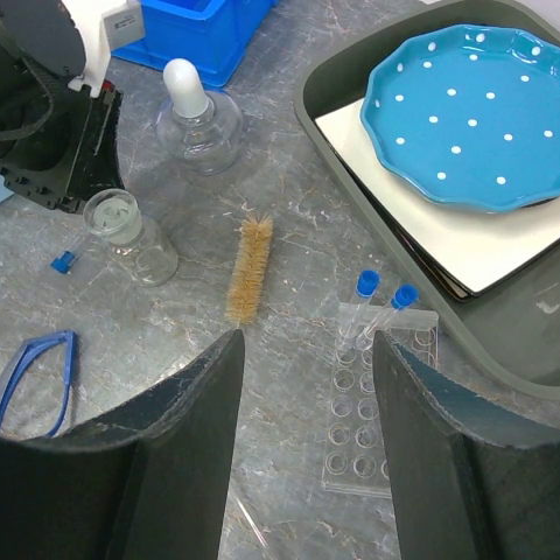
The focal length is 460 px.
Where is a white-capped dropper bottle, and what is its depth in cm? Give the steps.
Location: (197, 123)
Edges: (168, 150), (219, 91)
Apparent size = √((219 − 168)² + (150 − 91)²) = 78 px
Actual size ≈ 6.9 cm
Depth = focal length × actual size ÷ apparent size = 460 × 6.9 ÷ 78 = 40.7 cm
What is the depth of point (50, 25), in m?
0.220
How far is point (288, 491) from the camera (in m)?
0.328
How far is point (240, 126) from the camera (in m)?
0.408
